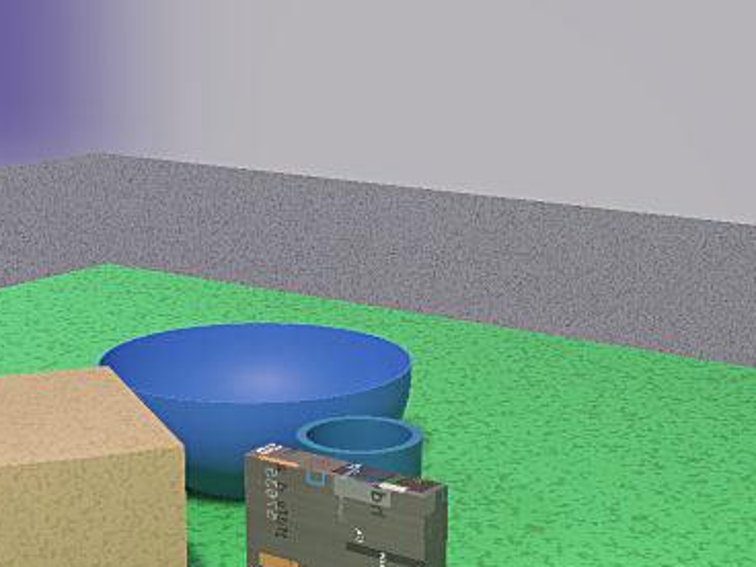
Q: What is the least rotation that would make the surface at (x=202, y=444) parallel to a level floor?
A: 74°
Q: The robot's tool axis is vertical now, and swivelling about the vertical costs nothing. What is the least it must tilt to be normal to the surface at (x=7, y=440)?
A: 0°
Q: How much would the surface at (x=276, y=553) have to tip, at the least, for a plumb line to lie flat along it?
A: 0°
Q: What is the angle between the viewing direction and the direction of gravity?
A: 78°
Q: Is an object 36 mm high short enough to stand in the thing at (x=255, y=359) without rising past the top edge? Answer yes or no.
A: yes
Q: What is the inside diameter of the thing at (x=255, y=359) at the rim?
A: 161 mm
